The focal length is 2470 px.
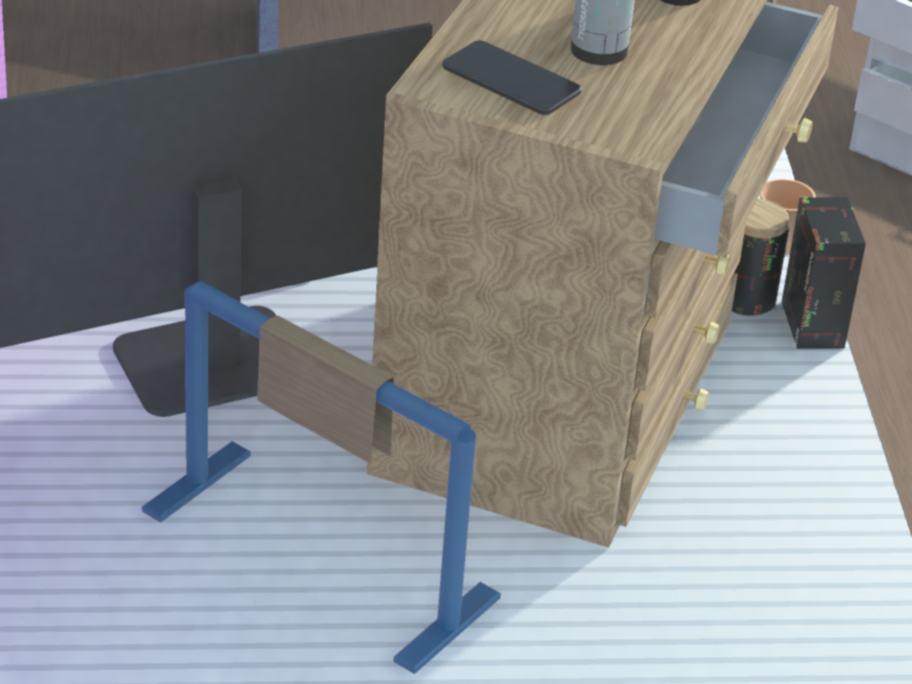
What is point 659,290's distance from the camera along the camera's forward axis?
270.8cm

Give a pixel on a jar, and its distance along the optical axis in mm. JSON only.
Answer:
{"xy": [761, 259], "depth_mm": 3230}

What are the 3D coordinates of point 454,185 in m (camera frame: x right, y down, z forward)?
(-0.002, -0.170, 2.698)

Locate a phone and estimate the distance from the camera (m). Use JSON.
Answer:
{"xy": [512, 77], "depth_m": 2.703}

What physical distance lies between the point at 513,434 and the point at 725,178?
0.387 meters

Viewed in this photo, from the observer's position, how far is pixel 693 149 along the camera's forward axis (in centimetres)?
281.1

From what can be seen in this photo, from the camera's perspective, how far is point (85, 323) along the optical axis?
301.6 centimetres

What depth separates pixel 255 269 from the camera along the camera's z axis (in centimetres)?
307.9

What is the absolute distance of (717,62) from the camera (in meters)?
2.771

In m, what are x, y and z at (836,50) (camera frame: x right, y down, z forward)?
(0.826, -0.632, 5.368)

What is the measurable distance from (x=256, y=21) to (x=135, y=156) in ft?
7.754

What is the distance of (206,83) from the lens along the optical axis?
288.2cm

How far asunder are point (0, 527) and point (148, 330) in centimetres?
40.0

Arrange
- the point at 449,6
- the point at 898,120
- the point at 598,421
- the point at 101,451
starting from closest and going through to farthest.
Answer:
the point at 598,421
the point at 101,451
the point at 898,120
the point at 449,6

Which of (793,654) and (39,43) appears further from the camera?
(39,43)

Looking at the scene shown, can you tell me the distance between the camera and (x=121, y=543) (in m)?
2.868

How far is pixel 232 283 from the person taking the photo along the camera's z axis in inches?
119.75

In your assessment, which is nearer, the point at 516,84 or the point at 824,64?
the point at 516,84

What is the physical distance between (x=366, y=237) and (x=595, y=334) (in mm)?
483
